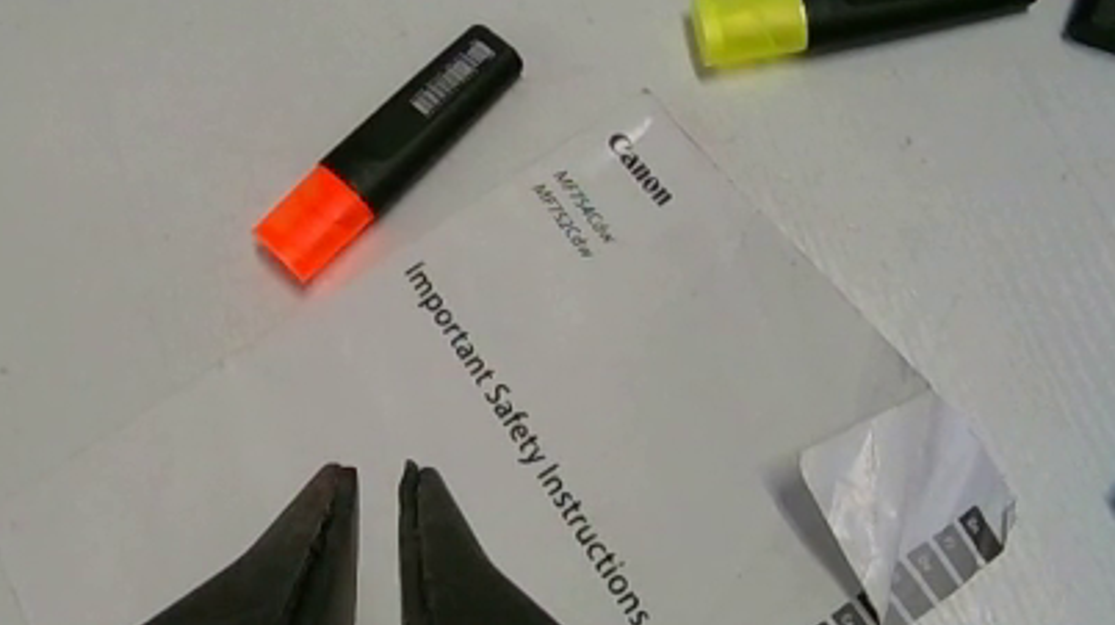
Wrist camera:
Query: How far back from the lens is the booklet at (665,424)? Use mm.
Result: 308mm
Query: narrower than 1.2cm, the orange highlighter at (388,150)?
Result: No
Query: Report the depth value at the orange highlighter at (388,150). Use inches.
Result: 13.9in
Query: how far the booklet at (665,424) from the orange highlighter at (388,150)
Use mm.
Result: 127mm
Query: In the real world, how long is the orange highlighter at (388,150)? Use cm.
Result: 10.4cm
